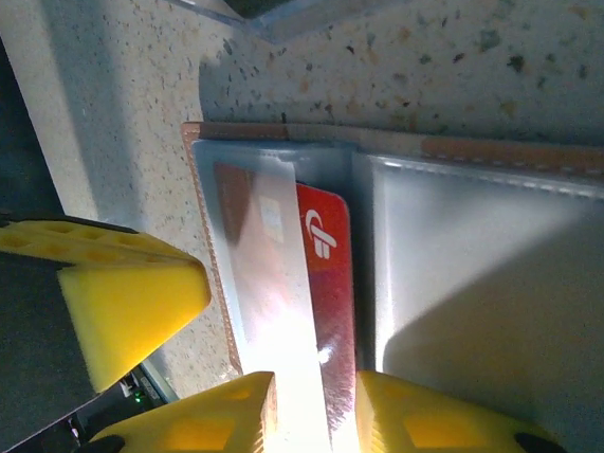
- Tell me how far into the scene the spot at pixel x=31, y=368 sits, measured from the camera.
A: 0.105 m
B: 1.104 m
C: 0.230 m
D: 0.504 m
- A
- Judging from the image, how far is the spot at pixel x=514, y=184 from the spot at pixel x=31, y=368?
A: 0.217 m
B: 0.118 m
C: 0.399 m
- B
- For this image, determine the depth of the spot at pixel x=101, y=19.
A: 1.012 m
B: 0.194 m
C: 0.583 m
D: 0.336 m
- B
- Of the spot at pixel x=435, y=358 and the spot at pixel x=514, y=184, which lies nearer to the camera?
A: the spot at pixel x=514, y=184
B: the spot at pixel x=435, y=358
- A
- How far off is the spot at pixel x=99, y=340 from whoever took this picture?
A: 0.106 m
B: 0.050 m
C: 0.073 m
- A
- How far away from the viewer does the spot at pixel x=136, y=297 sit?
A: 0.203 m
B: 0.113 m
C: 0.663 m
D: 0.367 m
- B
